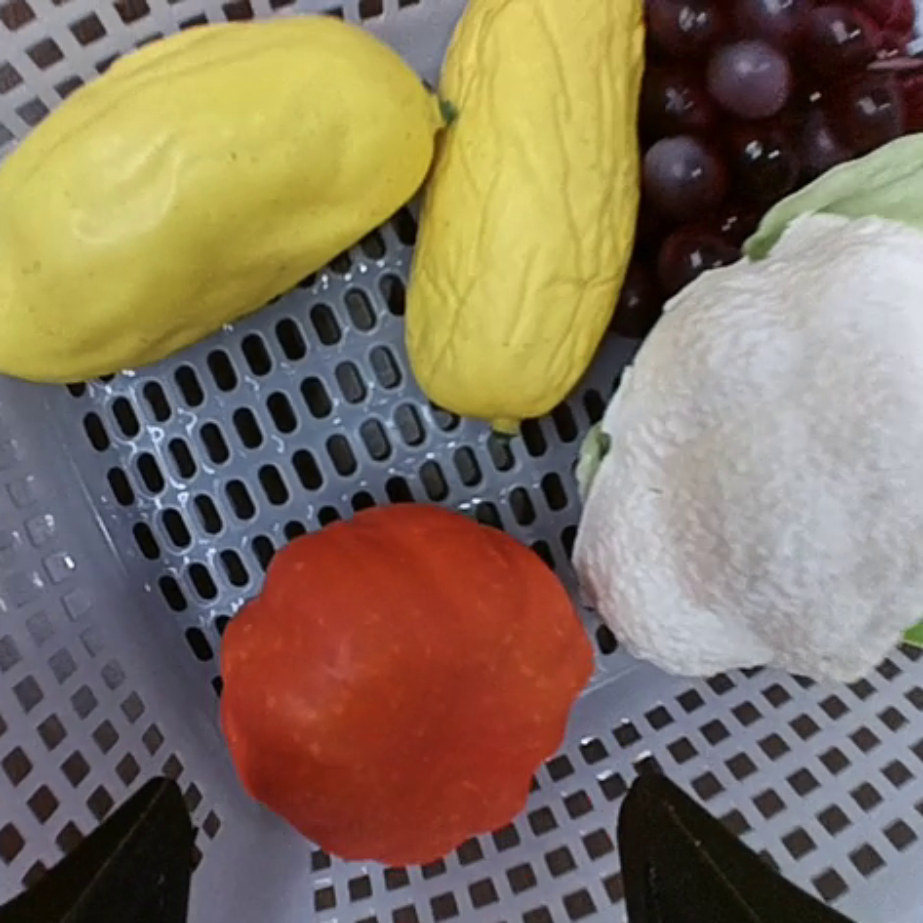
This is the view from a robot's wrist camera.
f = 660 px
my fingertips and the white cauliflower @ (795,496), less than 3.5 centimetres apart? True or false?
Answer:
false
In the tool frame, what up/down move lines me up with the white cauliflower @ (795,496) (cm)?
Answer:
up: 4.2 centimetres
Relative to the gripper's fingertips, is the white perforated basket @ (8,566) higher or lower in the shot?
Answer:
higher
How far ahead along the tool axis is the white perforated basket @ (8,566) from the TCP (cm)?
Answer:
5.0 centimetres
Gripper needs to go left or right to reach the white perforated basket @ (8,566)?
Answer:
left
